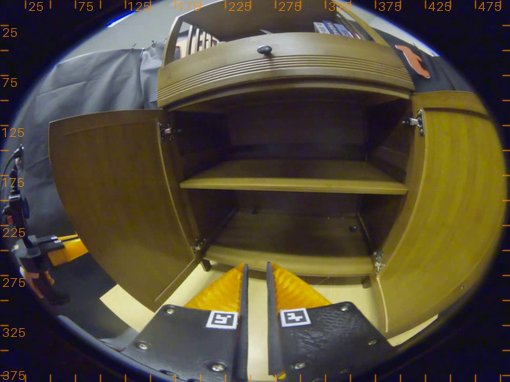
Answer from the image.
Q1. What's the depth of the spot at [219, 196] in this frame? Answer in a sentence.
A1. From the viewpoint of this photo, the spot at [219, 196] is 63.4 centimeters away.

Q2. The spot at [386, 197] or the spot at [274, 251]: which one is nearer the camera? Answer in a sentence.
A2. Weighing the spot at [386, 197] against the spot at [274, 251] for camera distance, the nearer is the spot at [386, 197].

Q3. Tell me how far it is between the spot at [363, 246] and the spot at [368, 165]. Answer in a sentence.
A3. Measured point to point, the spot at [363, 246] and the spot at [368, 165] are 30.7 centimeters apart.

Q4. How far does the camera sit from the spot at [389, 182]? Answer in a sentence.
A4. The spot at [389, 182] sits 28.9 centimeters from the camera.

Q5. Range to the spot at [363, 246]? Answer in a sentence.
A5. As far as I can tell, the spot at [363, 246] is 47.1 centimeters from the camera.

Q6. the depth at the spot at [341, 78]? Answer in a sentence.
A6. The distance from the camera to the spot at [341, 78] is 21.0 centimeters.

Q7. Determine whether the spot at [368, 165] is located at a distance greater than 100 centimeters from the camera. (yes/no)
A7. No.

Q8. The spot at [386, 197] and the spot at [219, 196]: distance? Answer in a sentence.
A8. The distance separating the spot at [386, 197] and the spot at [219, 196] is roughly 56.5 centimeters.

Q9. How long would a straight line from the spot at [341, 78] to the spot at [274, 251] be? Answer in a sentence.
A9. The actual distance between the spot at [341, 78] and the spot at [274, 251] is close to 54.6 centimeters.

